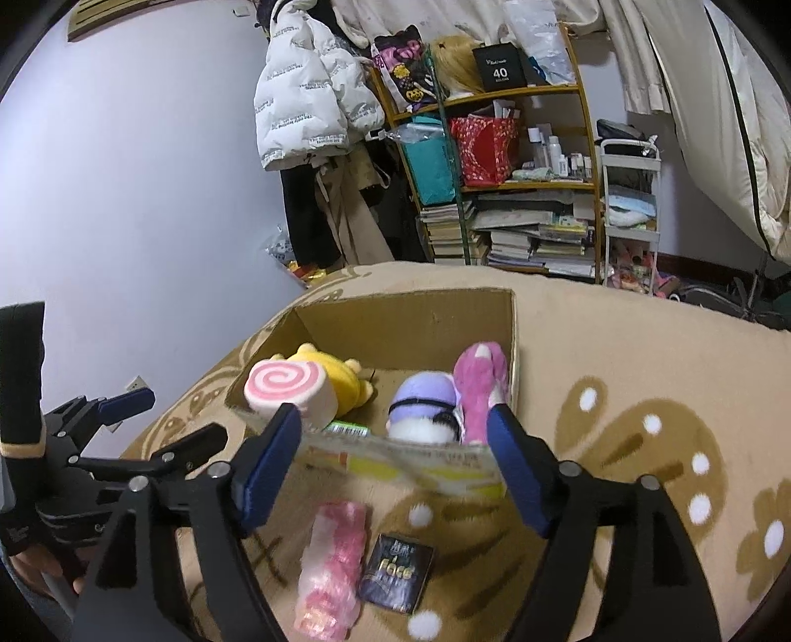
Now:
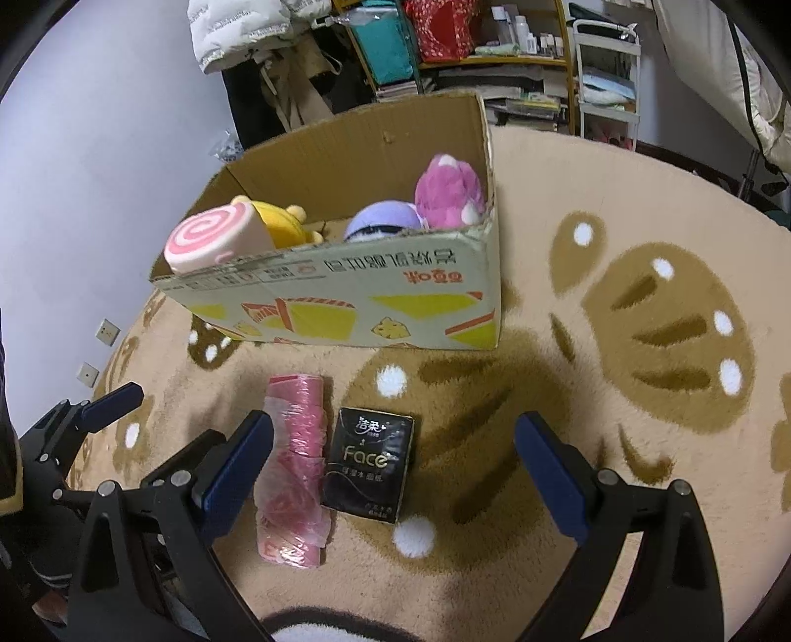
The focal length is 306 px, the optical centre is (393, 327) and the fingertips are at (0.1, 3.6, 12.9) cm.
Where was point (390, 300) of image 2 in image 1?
[429, 470]
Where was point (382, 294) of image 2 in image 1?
[424, 466]
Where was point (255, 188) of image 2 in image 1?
[317, 331]
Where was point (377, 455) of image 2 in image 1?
[404, 569]
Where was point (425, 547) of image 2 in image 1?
[431, 634]
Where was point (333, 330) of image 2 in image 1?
[380, 475]
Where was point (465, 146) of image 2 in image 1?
[498, 331]
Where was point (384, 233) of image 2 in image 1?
[427, 406]
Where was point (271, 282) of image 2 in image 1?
[341, 444]
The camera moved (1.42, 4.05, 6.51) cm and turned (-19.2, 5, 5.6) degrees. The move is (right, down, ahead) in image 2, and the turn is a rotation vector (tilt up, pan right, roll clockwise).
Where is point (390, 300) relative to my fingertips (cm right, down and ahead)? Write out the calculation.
In image 1: (429, 470)
Lens distortion: too large to triangulate
Depth ≈ 15.2 cm
Right of the camera = (x − centre x) × depth / focal length = (390 − 393) × 15.2 / 306 = -0.1 cm
Down from the camera = (y − centre y) × depth / focal length = (300 − 327) × 15.2 / 306 = -1.3 cm
Offset = (right, down, depth) − fingertips = (-0.1, -1.3, 15.2) − (0.1, 3.6, 12.9) = (-0.2, -4.9, 2.3) cm
Would closing now pinch that exact spot? no
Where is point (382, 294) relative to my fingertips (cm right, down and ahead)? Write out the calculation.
In image 1: (424, 466)
Lens distortion: too large to triangulate
Depth ≈ 14.7 cm
Right of the camera = (x − centre x) × depth / focal length = (382 − 393) × 14.7 / 306 = -0.5 cm
Down from the camera = (y − centre y) × depth / focal length = (294 − 327) × 14.7 / 306 = -1.6 cm
Offset = (right, down, depth) − fingertips = (-0.5, -1.6, 14.7) − (0.1, 3.6, 12.9) = (-0.6, -5.2, 1.8) cm
Would closing now pinch that exact spot? no
